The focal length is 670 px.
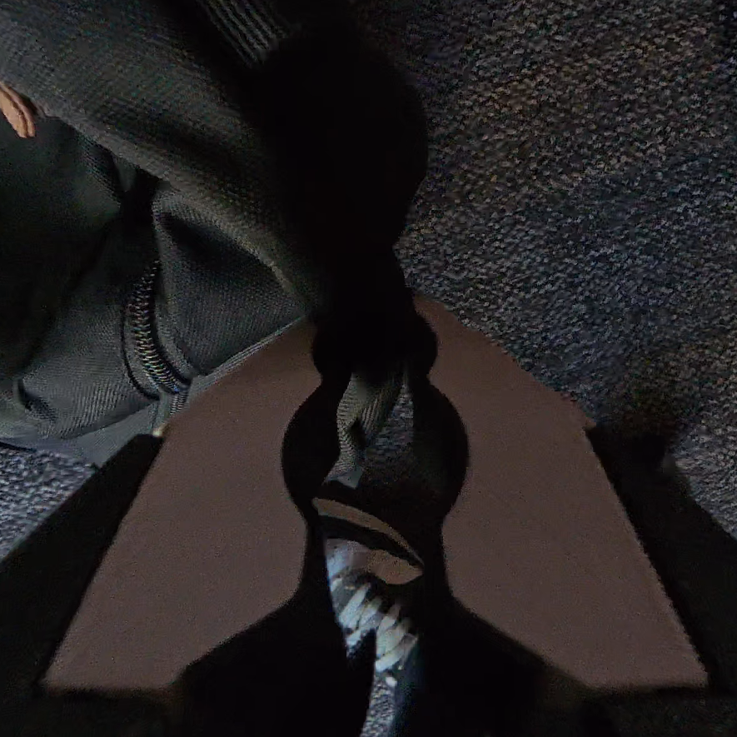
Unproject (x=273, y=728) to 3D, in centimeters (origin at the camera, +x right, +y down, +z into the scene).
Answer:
(-4.9, 18.8, 35.4)

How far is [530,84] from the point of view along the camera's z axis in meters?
0.505

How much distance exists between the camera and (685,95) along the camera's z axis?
0.509 metres

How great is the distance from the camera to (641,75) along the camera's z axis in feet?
1.657

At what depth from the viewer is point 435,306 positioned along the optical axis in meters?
0.126

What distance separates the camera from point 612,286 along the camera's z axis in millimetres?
544

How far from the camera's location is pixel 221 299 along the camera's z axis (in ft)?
0.550

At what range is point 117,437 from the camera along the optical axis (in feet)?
1.404

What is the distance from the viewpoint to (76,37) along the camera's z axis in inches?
3.63

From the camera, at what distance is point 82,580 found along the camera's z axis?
74mm

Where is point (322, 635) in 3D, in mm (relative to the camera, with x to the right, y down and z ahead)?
(-5, 29, 74)
